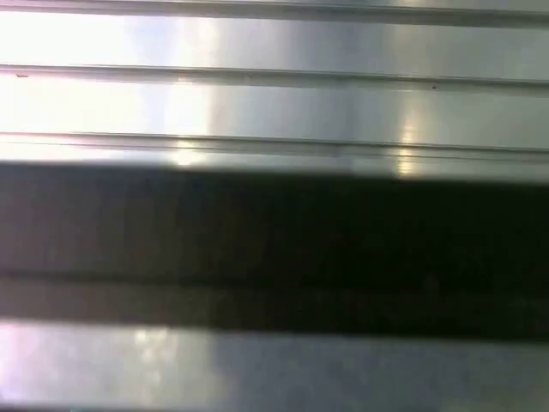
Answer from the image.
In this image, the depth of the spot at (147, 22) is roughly 19.5 cm.
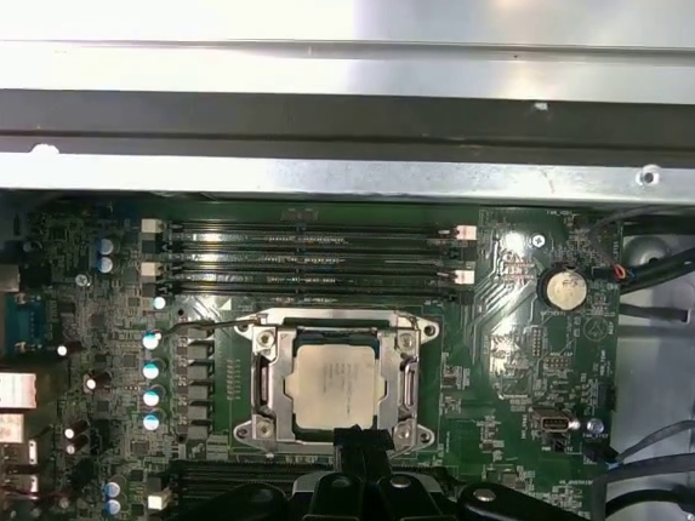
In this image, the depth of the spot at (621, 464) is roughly 22.5 cm.
